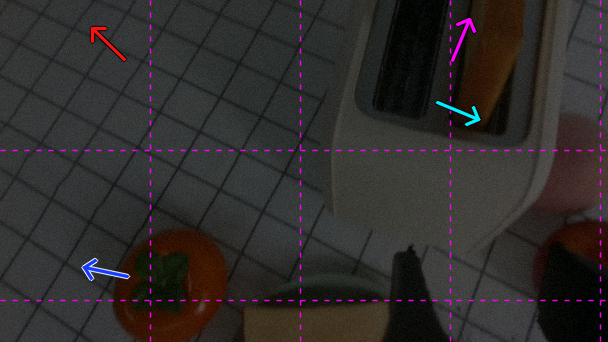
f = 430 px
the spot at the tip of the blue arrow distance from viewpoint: 398 millimeters.
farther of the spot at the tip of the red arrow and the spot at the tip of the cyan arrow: The spot at the tip of the red arrow.
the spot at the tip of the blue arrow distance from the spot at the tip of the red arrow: 271 millimeters.
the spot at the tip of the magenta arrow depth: 242 millimeters.
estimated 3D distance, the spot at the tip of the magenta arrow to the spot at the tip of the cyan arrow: 68 millimeters.
